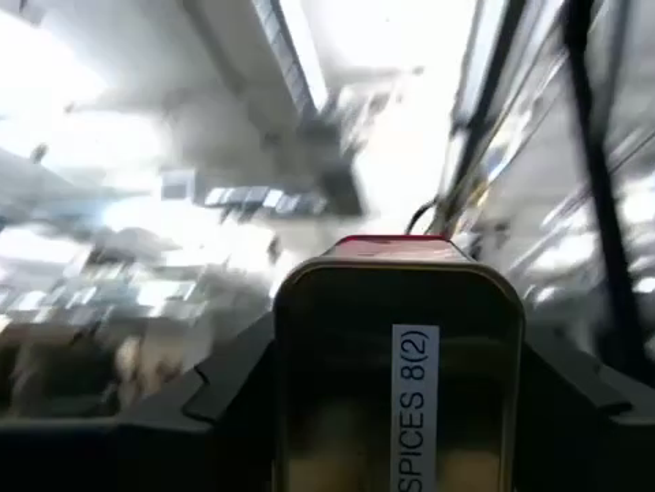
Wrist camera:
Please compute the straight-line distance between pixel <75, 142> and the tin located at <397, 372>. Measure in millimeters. Around 4060 mm.
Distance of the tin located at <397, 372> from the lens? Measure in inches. It's 3.3 in away.
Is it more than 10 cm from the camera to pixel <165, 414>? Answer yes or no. No
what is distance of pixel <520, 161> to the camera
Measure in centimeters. I'd estimate 341.0 cm.
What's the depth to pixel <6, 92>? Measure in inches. Roughly 117.2 in from the viewpoint.
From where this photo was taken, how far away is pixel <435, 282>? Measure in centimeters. It's 8.2 cm away.
